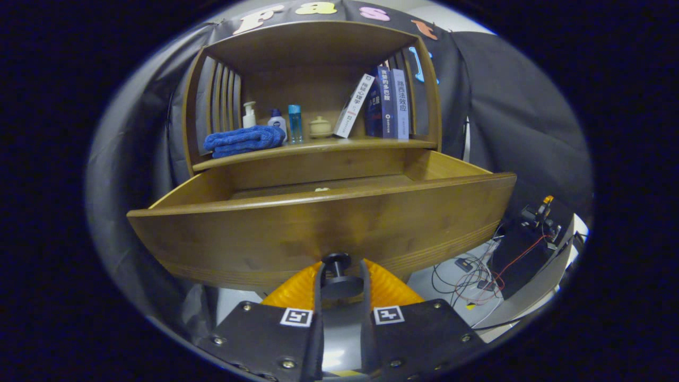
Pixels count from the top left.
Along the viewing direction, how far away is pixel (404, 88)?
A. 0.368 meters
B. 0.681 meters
A
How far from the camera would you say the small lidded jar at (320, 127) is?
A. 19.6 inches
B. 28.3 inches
A
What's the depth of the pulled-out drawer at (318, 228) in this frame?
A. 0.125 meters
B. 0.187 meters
A
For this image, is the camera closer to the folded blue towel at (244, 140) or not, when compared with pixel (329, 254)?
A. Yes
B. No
B
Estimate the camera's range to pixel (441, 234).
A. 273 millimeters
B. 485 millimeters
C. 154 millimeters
C
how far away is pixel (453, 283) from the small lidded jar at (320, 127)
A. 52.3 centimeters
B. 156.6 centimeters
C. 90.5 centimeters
C
